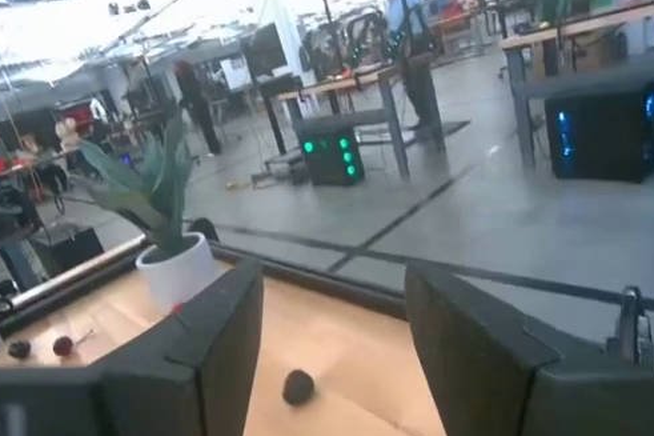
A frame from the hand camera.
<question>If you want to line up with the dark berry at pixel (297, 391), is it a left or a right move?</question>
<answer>left</answer>
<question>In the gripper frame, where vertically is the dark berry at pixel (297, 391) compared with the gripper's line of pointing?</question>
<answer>down by 203 millimeters</answer>
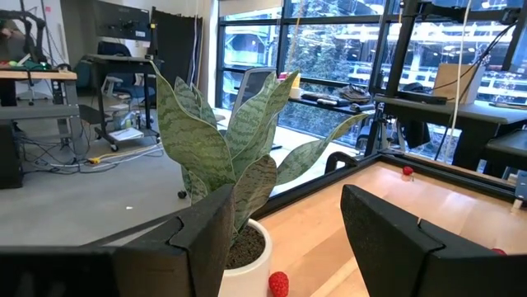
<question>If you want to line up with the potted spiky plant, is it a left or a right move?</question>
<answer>left</answer>
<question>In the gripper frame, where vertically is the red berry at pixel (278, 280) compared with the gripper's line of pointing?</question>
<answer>down by 191 millimeters</answer>
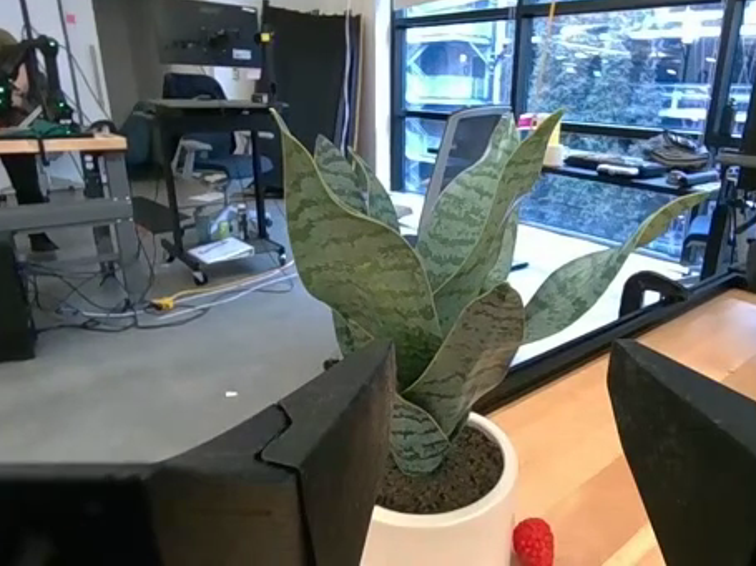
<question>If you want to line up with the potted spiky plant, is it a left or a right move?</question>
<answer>left</answer>
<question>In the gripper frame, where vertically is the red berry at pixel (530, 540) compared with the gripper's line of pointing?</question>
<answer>down by 192 millimeters</answer>
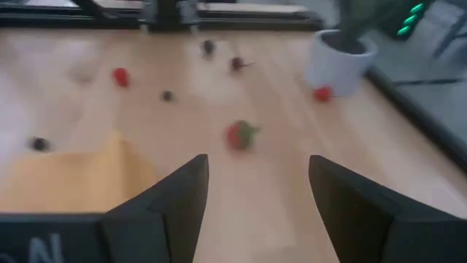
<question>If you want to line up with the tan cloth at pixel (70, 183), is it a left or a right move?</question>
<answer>left</answer>
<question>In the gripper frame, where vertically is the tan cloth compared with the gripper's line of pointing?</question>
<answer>down by 60 millimeters</answer>
